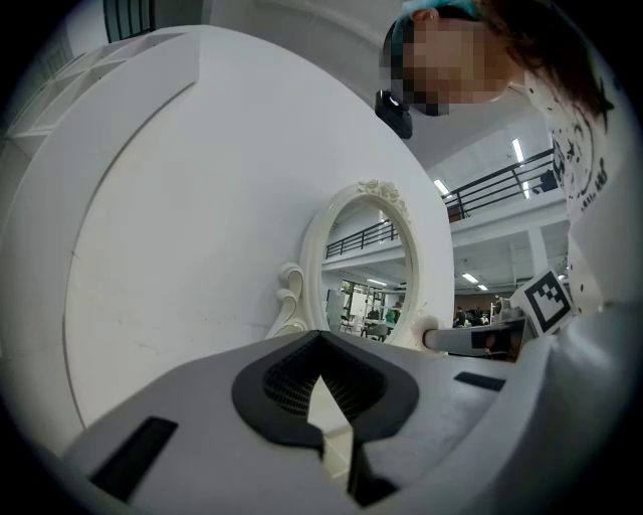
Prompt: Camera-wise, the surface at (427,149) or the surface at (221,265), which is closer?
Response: surface at (221,265)

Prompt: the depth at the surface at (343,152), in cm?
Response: 56.5

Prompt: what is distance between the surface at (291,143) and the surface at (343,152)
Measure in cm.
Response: 22.5

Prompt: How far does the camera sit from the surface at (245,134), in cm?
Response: 39.7

